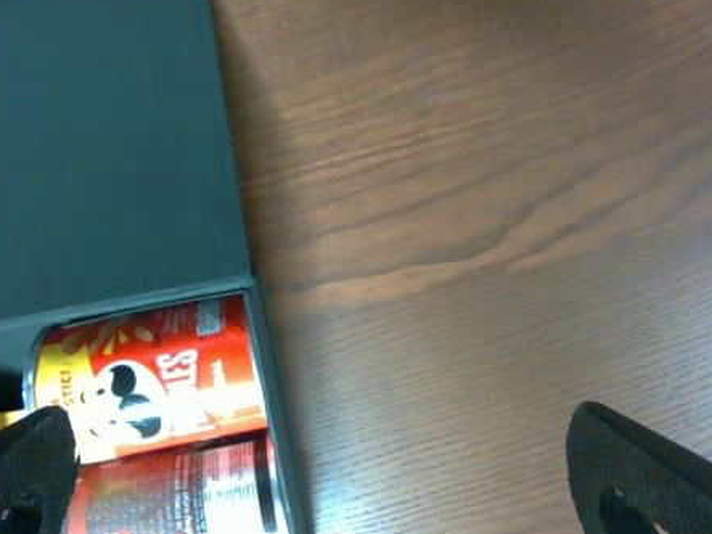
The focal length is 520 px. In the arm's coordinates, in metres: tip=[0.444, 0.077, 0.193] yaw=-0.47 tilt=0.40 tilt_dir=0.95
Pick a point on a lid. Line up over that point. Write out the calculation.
Lid: pixel (21, 184)
Spot straight below the gripper: (290, 301)
Offset right in the image ≈ -0.120 m
Offset up in the image ≈ 0.060 m
Image right, in the arm's axes = (cos(yaw), sin(yaw)) = (cos(-0.47), sin(-0.47)) = (0.892, -0.453)
Image up, in the arm's axes = (-sin(yaw), cos(yaw)) = (0.453, 0.892)
Move = offset right × image right + offset up × image up = -0.120 × (0.892, -0.453) + 0.060 × (0.453, 0.892) = (-0.080, 0.108) m
Goal = tip + move = (0.444, 0.077) + (-0.080, 0.108) = (0.364, 0.185) m
Length of the move = √((-0.080)² + 0.108²) = 0.134 m
Lined up before the move (within 0.02 m)? 0.134 ≥ 0.02, so no
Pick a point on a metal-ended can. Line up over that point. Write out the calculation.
Metal-ended can: pixel (147, 370)
Spot straight below the gripper: (290, 301)
Offset right in the image ≈ -0.062 m
Offset up in the image ≈ -0.021 m
Image right, in the arm's axes = (cos(yaw), sin(yaw)) = (cos(-0.47), sin(-0.47)) = (0.892, -0.453)
Image up, in the arm's axes = (-sin(yaw), cos(yaw)) = (0.453, 0.892)
Move = offset right × image right + offset up × image up = -0.062 × (0.892, -0.453) + (-0.021) × (0.453, 0.892) = (-0.065, 0.009) m
Goal = tip + move = (0.444, 0.077) + (-0.065, 0.009) = (0.379, 0.086) m
Length of the move = √((-0.065)² + 0.009²) = 0.066 m
Lined up before the move (within 0.02 m)? 0.066 ≥ 0.02, so no
